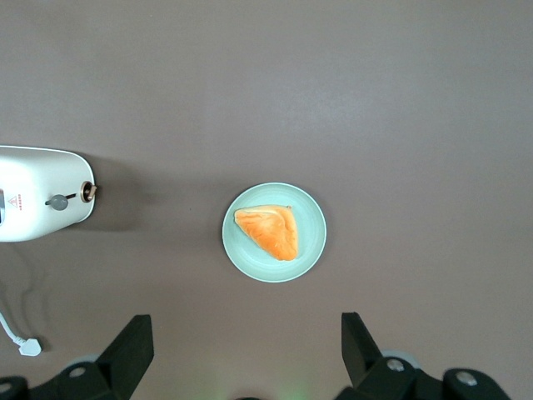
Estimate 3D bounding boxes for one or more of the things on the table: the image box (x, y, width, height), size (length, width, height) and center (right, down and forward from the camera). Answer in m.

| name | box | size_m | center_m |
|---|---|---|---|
| light green plate | [222, 182, 104, 100] | [0.196, 0.193, 0.018] | [0.016, 0.065, 0.628] |

